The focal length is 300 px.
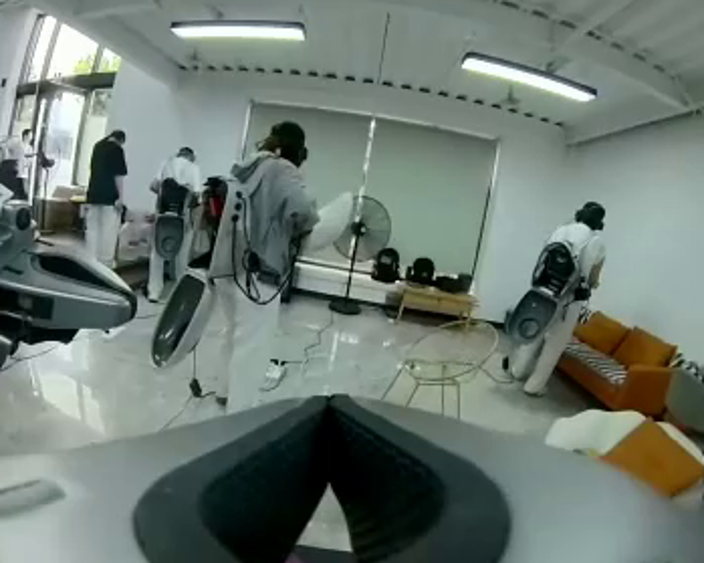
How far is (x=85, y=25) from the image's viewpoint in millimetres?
1741

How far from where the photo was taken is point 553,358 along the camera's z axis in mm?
2391

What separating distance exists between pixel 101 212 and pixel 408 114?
13.046 ft

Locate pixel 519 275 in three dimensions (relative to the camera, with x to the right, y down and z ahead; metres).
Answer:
(2.425, -0.049, 4.190)

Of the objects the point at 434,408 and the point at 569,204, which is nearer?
the point at 434,408

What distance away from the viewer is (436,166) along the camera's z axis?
400.9 cm

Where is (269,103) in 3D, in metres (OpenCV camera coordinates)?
(-1.142, -2.482, 3.751)

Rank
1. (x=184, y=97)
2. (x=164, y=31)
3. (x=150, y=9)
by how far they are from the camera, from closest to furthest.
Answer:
1. (x=150, y=9)
2. (x=164, y=31)
3. (x=184, y=97)

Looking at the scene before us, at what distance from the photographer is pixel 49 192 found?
3845mm

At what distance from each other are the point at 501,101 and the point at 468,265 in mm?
2286

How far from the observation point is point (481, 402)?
230.0 cm

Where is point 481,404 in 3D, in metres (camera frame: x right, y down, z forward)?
(1.007, 0.970, 2.272)

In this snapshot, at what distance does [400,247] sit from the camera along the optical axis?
4.299 meters

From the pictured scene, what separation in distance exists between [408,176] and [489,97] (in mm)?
1483

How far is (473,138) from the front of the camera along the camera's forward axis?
3895 millimetres

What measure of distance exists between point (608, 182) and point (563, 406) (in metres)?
2.622

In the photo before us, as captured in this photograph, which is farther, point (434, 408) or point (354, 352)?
point (354, 352)

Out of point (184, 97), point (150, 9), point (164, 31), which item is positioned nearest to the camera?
point (150, 9)

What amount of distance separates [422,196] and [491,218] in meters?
1.016

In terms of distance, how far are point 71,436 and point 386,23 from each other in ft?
12.045

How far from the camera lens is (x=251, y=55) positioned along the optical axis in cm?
300.8

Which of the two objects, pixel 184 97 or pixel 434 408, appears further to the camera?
pixel 184 97

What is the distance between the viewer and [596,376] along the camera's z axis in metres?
2.301
